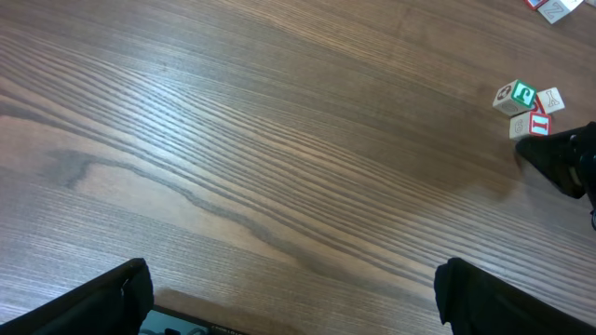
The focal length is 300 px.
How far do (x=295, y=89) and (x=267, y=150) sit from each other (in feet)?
0.27

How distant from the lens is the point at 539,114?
363 mm

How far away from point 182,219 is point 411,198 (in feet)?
0.86

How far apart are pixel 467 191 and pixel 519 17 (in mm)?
268

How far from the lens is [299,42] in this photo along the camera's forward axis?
0.38m

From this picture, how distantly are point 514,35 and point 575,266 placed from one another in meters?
0.31

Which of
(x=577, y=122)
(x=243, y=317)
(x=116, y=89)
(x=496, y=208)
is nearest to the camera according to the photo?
(x=243, y=317)

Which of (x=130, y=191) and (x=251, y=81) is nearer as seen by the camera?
(x=130, y=191)

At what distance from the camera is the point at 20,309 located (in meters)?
0.30

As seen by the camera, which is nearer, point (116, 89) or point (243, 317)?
point (243, 317)

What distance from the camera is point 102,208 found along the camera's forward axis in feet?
1.05

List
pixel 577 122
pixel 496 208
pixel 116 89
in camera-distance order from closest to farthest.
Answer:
pixel 116 89
pixel 496 208
pixel 577 122

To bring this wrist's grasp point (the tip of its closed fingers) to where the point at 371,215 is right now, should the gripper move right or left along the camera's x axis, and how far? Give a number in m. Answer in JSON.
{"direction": "right", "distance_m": 0.084}

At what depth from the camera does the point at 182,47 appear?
1.186 ft

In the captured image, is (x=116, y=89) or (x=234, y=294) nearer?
(x=234, y=294)

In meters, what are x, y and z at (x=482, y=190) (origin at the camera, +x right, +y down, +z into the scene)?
(0.227, 0.027, 0.372)

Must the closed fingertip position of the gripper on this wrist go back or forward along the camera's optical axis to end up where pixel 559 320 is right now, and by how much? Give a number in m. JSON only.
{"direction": "back", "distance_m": 0.037}

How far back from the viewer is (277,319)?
318 millimetres

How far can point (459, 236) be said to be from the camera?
0.36 m

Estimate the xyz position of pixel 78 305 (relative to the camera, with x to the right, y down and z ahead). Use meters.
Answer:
(-0.049, 0.031, 0.066)

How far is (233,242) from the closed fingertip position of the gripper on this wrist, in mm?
248

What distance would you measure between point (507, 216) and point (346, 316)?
0.23 metres

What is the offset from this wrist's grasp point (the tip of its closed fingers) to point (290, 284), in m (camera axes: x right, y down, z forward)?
(-0.009, 0.092, 0.232)

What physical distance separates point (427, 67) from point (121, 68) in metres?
0.38

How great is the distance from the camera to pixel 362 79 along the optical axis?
15.00 inches

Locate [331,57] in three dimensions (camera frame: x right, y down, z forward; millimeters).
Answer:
(40, -140, 381)

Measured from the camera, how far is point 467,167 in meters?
0.38
